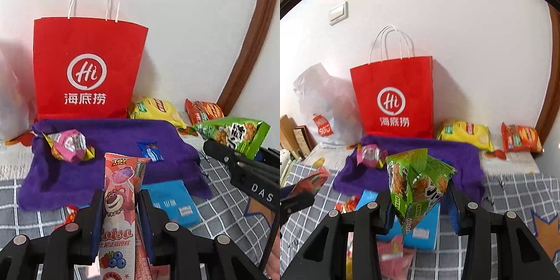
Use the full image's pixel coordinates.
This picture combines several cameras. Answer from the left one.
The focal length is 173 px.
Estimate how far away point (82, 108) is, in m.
0.39
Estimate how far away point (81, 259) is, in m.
0.06
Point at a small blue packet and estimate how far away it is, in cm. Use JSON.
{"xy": [151, 150], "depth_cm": 39.9}
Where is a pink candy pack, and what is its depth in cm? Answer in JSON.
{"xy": [71, 145], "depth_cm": 28.8}
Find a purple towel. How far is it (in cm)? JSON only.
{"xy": [118, 138], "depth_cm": 42.5}
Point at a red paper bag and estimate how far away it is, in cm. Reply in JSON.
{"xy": [87, 68], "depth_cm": 32.8}
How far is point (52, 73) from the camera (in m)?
0.31
